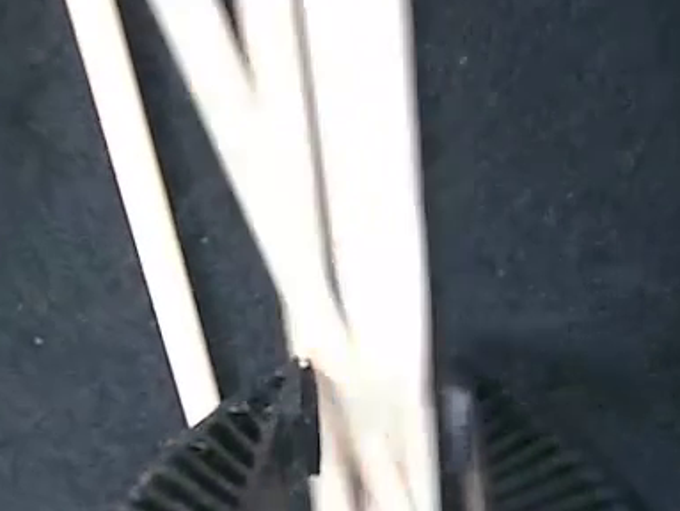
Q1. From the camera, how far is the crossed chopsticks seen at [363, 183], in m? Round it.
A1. The camera is 0.12 metres from the crossed chopsticks seen at [363, 183].

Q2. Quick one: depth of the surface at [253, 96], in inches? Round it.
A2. The surface at [253, 96] sits about 5 inches away.

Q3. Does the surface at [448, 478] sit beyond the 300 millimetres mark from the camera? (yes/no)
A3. no

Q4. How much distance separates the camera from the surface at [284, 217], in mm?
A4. 122 millimetres, roughly.

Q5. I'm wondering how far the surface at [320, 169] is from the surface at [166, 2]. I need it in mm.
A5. That's roughly 31 millimetres.

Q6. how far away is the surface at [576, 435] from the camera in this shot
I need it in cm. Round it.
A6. Estimated at 14 centimetres.

